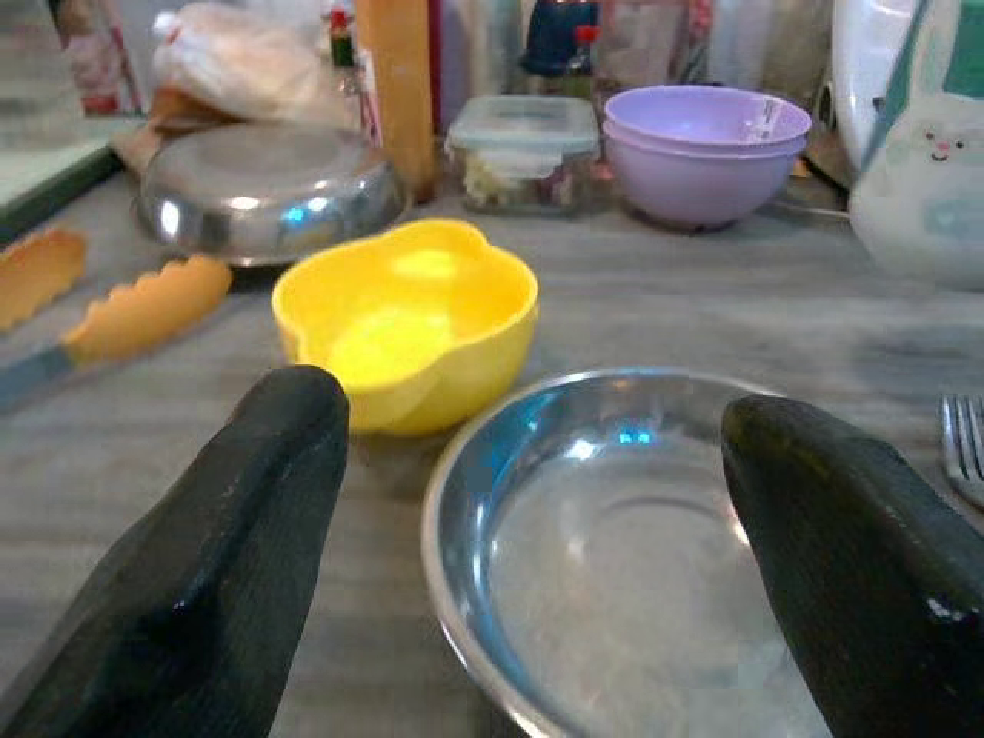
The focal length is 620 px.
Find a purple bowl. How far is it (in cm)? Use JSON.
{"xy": [723, 119], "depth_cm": 49.8}
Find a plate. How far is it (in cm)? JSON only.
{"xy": [595, 585], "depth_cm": 20.6}
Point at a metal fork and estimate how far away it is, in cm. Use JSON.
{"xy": [961, 411], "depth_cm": 28.5}
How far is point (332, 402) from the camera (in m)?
0.093
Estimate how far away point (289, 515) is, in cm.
7.3
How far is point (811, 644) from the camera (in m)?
0.076
